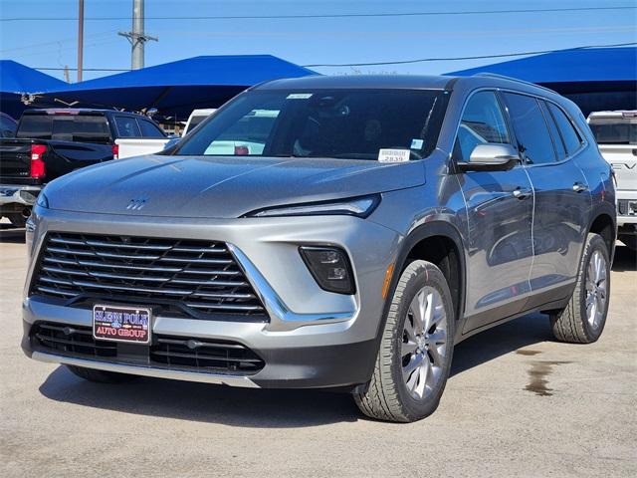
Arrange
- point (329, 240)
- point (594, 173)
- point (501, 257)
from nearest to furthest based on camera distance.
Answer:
point (329, 240) < point (501, 257) < point (594, 173)

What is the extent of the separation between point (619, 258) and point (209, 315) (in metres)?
10.1

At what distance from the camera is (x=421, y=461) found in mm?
4277

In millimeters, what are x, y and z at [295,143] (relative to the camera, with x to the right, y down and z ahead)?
(-133, -541, 5629)

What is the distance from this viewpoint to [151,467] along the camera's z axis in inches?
162

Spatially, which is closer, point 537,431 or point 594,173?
point 537,431

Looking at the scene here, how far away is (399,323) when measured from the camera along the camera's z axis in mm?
4609

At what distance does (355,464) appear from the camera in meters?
4.20

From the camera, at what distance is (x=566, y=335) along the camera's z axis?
7.24m

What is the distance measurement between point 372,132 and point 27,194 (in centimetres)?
849

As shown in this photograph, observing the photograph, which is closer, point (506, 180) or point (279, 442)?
point (279, 442)

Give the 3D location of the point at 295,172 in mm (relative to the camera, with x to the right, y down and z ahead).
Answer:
(-112, -317, 4742)

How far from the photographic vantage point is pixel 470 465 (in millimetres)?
4250

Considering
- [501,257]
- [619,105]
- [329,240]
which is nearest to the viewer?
[329,240]

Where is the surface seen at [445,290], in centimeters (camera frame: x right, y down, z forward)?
(65, 26, 505)

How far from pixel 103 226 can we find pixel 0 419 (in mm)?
1183

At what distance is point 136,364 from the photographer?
445 centimetres

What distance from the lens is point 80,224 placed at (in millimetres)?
4484

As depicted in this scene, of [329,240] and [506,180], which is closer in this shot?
[329,240]

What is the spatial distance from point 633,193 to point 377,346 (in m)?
7.57

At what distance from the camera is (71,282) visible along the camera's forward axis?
15.0 ft

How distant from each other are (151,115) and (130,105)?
3.66 ft

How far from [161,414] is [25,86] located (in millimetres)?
22887
